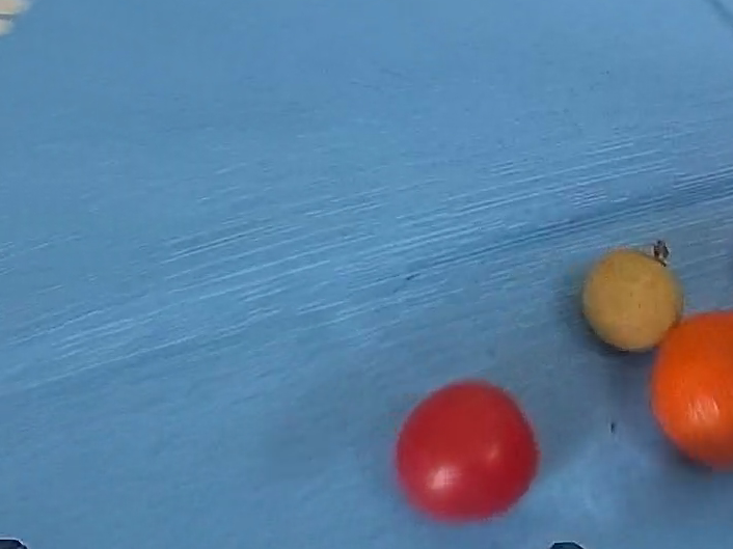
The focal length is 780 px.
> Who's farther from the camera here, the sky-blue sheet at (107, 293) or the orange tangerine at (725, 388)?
sky-blue sheet
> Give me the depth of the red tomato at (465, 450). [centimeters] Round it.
16
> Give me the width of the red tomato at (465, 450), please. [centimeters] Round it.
3
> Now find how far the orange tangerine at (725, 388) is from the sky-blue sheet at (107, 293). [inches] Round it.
6
